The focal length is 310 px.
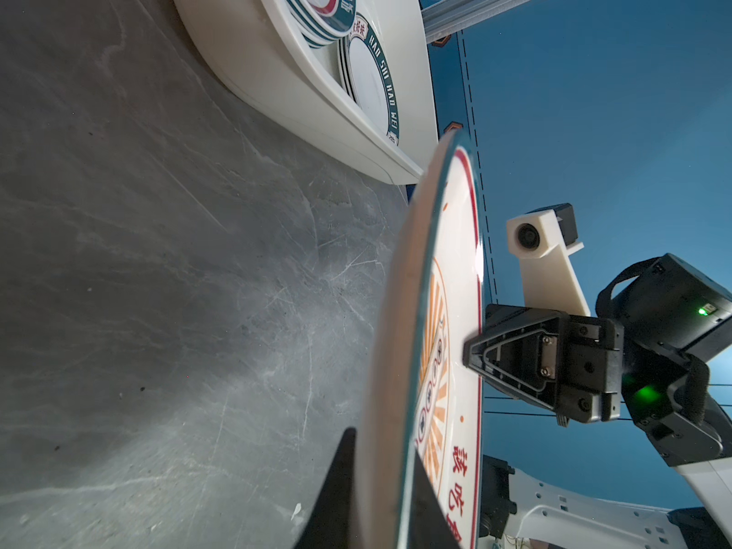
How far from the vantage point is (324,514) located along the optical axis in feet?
0.21

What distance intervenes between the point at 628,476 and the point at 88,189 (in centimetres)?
94.8

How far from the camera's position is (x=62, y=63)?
0.505 feet

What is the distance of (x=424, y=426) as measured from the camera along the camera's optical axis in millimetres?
148

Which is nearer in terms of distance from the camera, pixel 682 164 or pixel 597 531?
pixel 597 531

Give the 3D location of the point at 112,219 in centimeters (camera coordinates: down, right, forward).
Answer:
(-2.7, -13.4, 16.7)

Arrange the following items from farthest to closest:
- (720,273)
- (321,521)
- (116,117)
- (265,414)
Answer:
(720,273) → (265,414) → (116,117) → (321,521)

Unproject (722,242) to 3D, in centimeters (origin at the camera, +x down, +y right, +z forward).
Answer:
(-5.4, 63.6, 52.5)

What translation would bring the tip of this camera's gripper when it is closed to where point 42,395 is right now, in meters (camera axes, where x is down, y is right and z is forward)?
(-0.001, -0.141, 0.043)

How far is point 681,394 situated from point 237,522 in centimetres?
35.3

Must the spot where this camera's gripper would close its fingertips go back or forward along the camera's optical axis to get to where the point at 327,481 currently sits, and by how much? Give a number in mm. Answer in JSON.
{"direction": "back", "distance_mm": 25}

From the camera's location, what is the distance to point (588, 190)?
0.59m

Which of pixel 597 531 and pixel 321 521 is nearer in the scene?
pixel 321 521

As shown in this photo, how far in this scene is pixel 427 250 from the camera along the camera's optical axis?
7.5 cm

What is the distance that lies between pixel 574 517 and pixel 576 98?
0.65 m

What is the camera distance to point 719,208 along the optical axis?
0.52 m

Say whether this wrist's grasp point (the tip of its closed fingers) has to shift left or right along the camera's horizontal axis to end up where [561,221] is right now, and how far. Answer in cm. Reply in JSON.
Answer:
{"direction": "right", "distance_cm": 14.7}

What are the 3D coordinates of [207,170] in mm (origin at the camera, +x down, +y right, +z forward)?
(-69, -112, 220)

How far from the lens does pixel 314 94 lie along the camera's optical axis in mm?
216

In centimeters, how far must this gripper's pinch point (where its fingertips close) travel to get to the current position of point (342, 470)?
2.3

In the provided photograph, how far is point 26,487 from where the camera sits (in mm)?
131

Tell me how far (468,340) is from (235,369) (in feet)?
0.54

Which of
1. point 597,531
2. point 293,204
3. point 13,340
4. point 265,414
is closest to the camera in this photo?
point 13,340

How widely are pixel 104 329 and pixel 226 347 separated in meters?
0.07

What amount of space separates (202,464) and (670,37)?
0.87m

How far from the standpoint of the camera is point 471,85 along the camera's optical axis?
64.8 centimetres

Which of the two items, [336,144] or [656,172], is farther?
[656,172]
